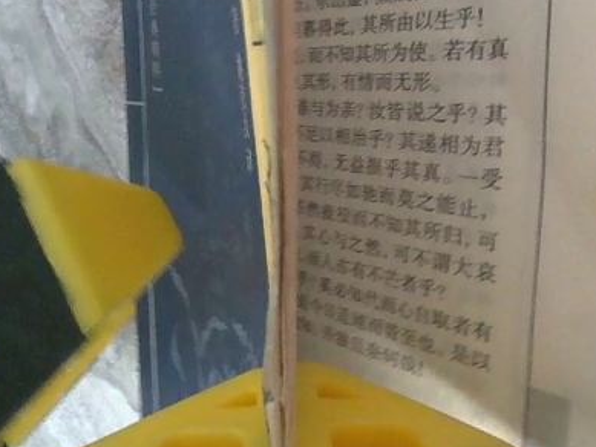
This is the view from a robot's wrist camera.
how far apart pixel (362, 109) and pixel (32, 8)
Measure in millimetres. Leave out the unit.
162
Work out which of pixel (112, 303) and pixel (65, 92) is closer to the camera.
pixel (112, 303)
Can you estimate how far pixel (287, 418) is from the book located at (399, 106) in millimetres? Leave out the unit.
59
